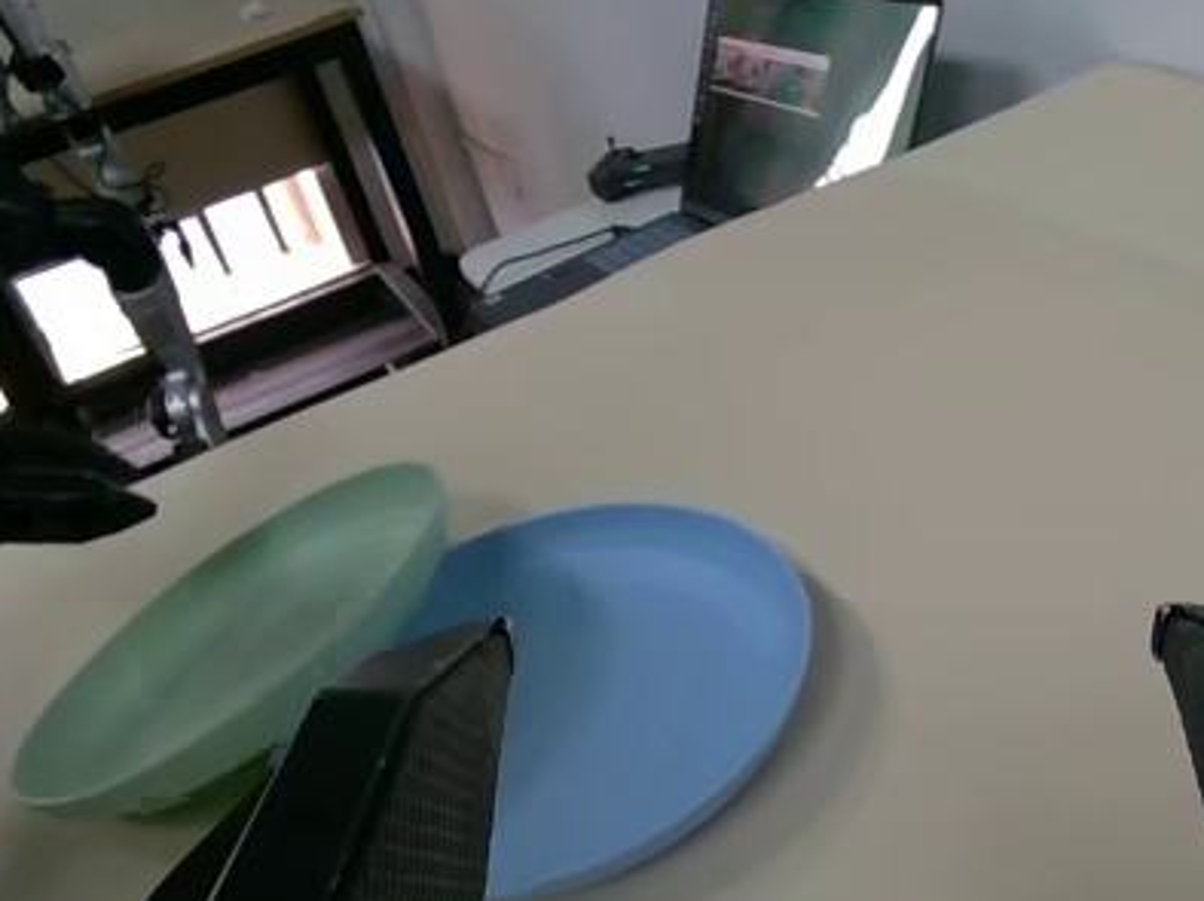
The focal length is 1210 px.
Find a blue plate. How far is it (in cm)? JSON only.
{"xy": [655, 615], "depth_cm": 41.2}
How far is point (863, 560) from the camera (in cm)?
42.2
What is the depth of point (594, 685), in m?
0.392
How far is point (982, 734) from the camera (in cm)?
34.5
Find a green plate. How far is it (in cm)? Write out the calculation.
Location: (209, 682)
Edge pixels: (75, 815), (423, 467)
Span in pixels = √((423 - 75)² + (815 - 467)²) = 492 px
Actual span ≈ 18.3 cm
Depth = focal length × actual span / span in pixels = 1210 × 18.3 / 492 = 45.0 cm
